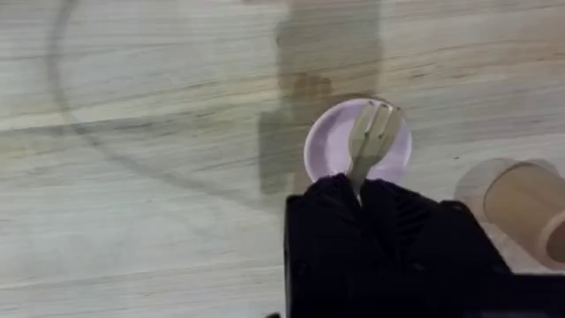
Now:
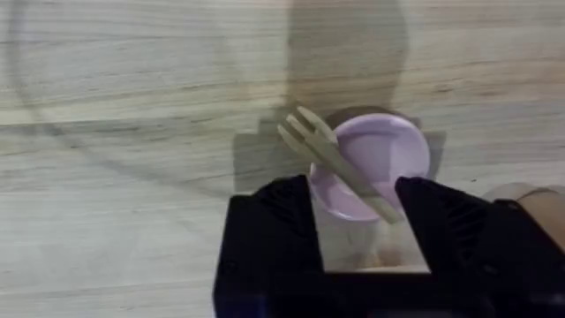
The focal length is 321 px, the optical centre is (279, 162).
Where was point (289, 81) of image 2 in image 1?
[279, 75]
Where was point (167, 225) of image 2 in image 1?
[179, 213]
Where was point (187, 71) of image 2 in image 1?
[191, 71]
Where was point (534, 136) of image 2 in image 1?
[508, 113]
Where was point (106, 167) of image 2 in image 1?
[124, 161]
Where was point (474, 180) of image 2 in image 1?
[457, 158]
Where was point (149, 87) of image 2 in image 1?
[159, 88]
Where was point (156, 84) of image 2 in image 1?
[165, 84]
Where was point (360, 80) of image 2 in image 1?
[342, 71]
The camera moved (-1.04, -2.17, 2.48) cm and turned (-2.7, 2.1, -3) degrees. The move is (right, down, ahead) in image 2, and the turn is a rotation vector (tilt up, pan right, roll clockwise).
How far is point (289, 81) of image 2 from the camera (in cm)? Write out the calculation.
Match in image 1: (279, 75)
Lens distortion: small
Without the rotation = (279, 75) rotated by (2.7, -2.1, 3) degrees = (272, 58)
Shift in y = 58 - 81 = -23 px
Pixels from centre = 58 - 162 = -104 px
Depth = (focal length × move down - pixels from centre × move ahead) / shift = (321 × (-2.17) - (-104) × 2.48) / (-23) = (-696.57 - (-257.92)) / (-23) = -438.65 / (-23) = 19.1 cm
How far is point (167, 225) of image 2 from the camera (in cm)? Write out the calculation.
Match in image 1: (179, 213)
Lens distortion: small
Without the rotation = (179, 213) rotated by (2.7, -2.1, 3) degrees = (164, 193)
Shift in y = 193 - 225 = -32 px
Pixels from centre = 193 - 162 = 31 px
Depth = (focal length × move down - pixels from centre × move ahead) / shift = (321 × (-2.17) - 31 × 2.48) / (-32) = (-696.57 - 76.88) / (-32) = -773.45 / (-32) = 24.2 cm
